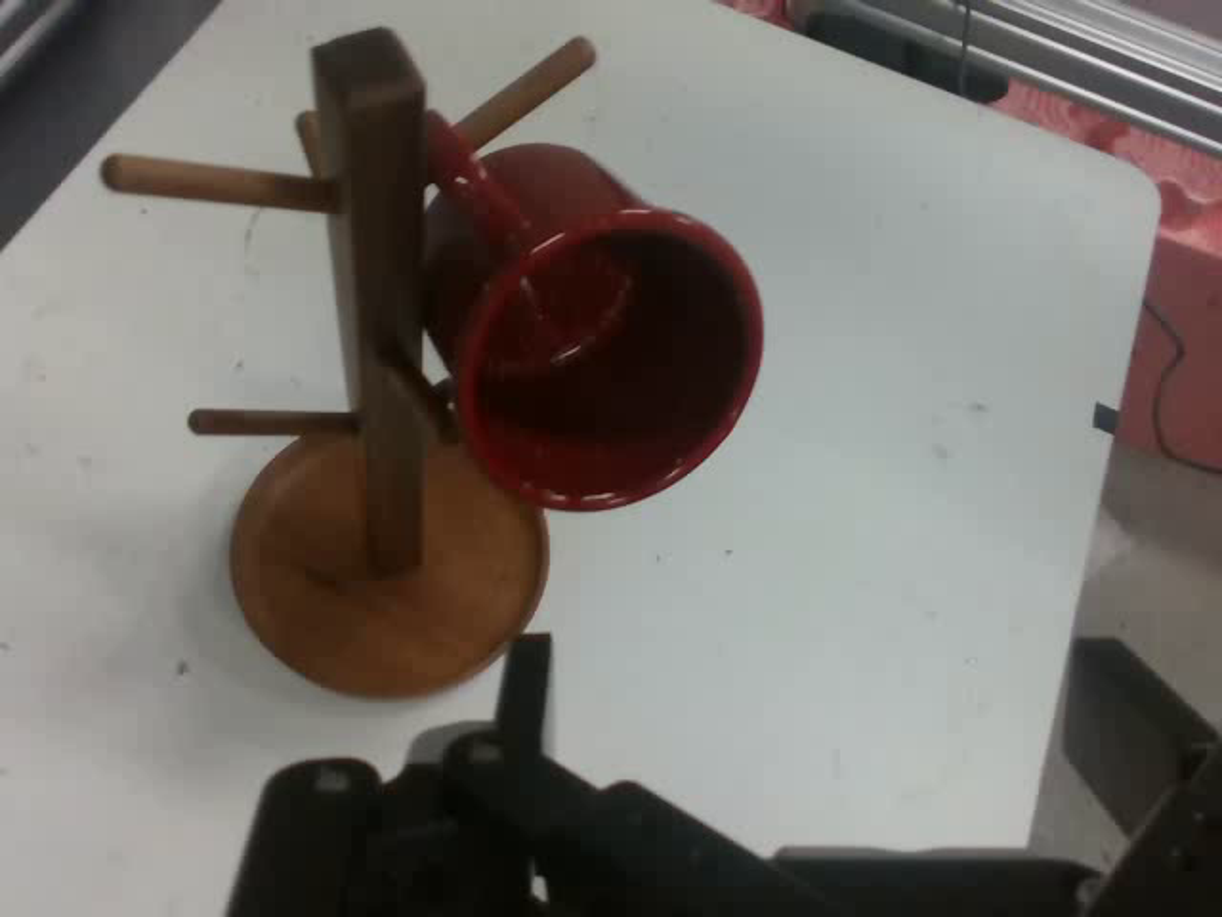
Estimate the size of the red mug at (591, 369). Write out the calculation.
Real size ≈ 10.8 cm
Edge pixels: (588, 509), (597, 164)
Apparent size = sqrt((597 - 588)^2 + (509 - 164)^2) = 345 px
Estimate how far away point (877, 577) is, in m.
0.602
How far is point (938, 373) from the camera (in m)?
0.670
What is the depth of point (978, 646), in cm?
59.1
